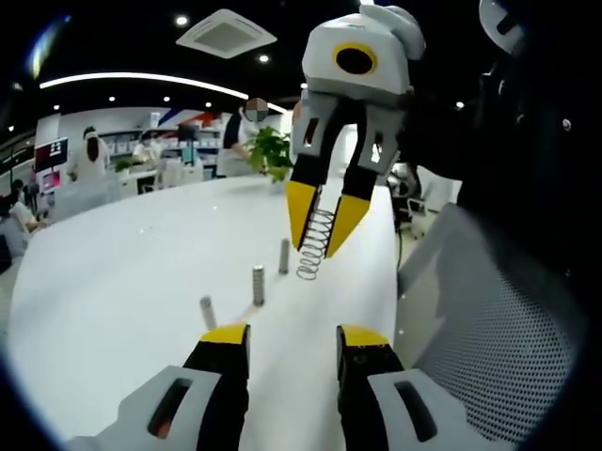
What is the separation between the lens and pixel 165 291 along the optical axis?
23.5 cm

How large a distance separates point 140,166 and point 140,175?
72.4 centimetres

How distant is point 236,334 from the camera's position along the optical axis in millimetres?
87

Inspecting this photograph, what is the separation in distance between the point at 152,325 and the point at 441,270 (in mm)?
392

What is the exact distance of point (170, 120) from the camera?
335.2 cm

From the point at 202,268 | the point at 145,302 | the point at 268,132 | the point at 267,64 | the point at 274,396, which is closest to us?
the point at 274,396

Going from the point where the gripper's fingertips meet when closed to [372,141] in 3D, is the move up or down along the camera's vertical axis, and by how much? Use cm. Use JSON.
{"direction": "up", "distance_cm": 12.7}

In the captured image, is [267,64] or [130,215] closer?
[130,215]

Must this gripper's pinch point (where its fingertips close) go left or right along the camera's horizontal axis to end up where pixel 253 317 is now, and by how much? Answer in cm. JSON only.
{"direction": "left", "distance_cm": 6.0}

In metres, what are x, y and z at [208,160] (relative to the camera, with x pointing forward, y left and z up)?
(4.165, 2.162, 1.713)

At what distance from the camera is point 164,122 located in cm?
324.4

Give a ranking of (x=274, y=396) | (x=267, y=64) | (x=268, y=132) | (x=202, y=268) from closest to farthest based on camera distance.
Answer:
(x=274, y=396)
(x=202, y=268)
(x=268, y=132)
(x=267, y=64)

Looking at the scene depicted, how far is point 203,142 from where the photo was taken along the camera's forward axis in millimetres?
4023

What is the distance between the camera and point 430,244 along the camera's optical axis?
294 millimetres

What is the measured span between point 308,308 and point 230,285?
119 mm

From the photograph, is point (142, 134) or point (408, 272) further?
point (142, 134)

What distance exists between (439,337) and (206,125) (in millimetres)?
5477

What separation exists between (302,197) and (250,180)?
1.315 m

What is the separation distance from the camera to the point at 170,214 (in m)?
0.566

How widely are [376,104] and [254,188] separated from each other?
1018 millimetres

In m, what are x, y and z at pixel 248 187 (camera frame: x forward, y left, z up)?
(1.116, 0.295, 0.261)

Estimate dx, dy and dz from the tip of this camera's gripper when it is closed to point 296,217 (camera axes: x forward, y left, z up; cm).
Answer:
(2.8, 0.5, 6.9)

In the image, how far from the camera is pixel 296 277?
12.41 inches

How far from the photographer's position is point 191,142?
124.63 inches

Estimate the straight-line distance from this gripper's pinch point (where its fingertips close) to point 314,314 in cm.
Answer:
13.3

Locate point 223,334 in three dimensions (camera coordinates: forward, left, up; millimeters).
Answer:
(86, 38, -51)

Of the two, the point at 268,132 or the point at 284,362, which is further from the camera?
the point at 268,132
